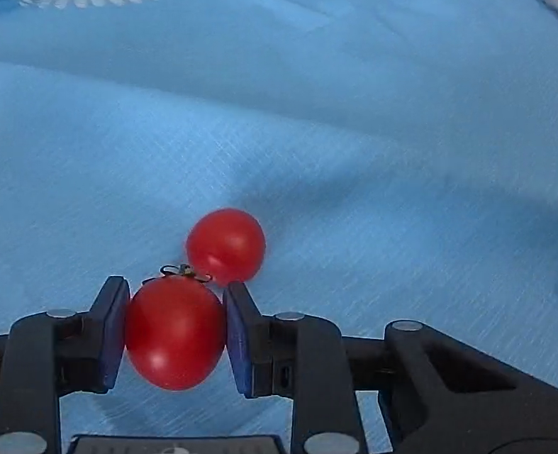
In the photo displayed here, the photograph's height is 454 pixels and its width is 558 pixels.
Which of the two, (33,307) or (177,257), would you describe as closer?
(33,307)

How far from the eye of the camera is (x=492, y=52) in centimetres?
38.8

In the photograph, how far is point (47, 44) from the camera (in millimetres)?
324

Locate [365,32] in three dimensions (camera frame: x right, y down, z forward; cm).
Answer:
(6.9, -14.2, 37.8)

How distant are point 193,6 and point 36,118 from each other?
0.19 metres

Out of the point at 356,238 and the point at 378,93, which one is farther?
the point at 378,93

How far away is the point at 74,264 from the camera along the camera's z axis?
20.3 cm

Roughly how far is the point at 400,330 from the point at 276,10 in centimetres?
34.3

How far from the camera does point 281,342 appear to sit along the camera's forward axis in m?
0.10

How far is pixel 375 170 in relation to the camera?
0.725ft

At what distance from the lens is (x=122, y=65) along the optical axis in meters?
0.32

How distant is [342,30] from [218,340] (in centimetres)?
30.7

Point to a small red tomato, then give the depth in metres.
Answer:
(174, 342), 0.122 metres

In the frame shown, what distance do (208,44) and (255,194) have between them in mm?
158

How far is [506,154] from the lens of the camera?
291 millimetres

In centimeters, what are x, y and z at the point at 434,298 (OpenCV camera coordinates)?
(6.4, 3.0, 21.2)

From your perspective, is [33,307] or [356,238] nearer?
[33,307]

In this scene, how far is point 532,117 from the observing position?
32.9cm

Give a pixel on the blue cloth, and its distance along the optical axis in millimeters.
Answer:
(361, 154), 221 millimeters
